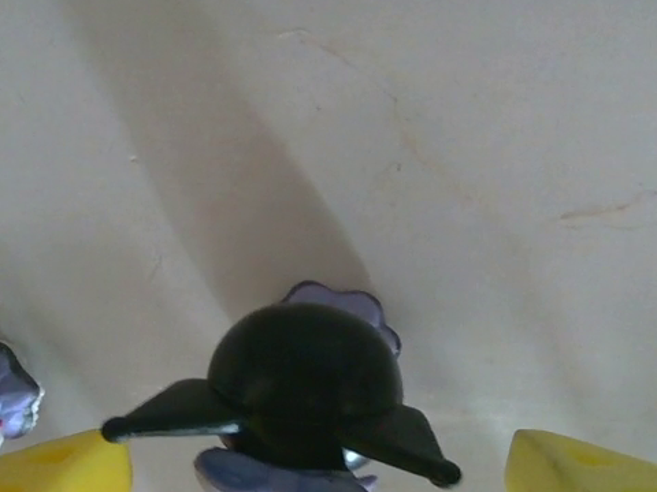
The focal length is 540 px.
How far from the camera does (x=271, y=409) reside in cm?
8.6

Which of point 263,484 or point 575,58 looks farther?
point 575,58

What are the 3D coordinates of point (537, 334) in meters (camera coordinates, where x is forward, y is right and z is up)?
(0.126, 0.049, -0.021)

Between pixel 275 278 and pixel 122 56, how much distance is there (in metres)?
0.062

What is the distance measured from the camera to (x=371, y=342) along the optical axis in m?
0.097

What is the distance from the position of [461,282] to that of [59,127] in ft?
0.336

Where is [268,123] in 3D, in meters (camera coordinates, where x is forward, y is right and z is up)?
(0.123, -0.014, 0.028)

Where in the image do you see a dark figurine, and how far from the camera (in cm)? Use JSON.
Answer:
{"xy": [305, 397], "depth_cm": 8.7}

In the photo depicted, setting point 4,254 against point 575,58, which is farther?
point 4,254

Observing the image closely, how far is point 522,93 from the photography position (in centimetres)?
11.6

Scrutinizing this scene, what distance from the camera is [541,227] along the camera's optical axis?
12.1 centimetres

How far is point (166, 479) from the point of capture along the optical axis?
144mm

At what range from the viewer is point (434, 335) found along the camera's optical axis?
0.128 meters

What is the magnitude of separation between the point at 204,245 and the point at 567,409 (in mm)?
96

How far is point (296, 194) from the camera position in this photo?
0.125 meters

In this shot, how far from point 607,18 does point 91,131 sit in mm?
116

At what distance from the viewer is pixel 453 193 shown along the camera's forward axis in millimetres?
122
